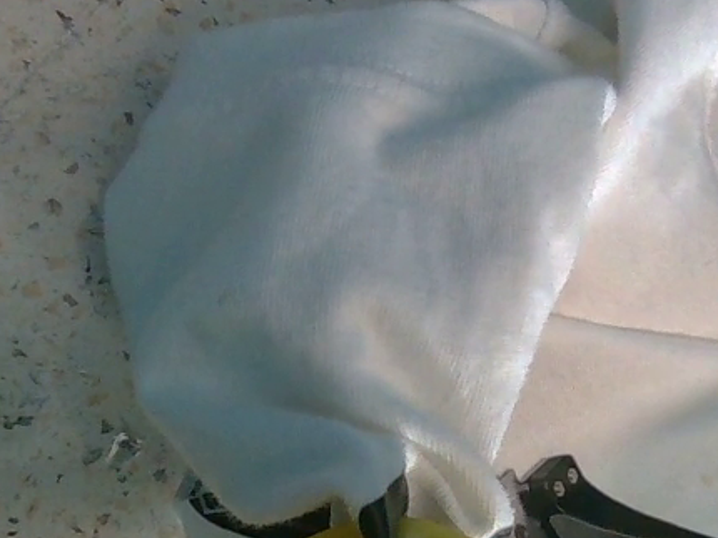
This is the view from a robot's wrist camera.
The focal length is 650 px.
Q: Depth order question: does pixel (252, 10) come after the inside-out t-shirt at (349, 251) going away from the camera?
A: yep
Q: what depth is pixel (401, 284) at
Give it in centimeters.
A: ~9.3 centimeters
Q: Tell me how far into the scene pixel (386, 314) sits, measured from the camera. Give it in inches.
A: ~3.6 inches
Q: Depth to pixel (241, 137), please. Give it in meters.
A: ~0.111 meters
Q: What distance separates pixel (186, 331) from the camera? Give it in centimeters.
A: ~9.6 centimeters
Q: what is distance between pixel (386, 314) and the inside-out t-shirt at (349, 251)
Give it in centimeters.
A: ~1.1 centimeters
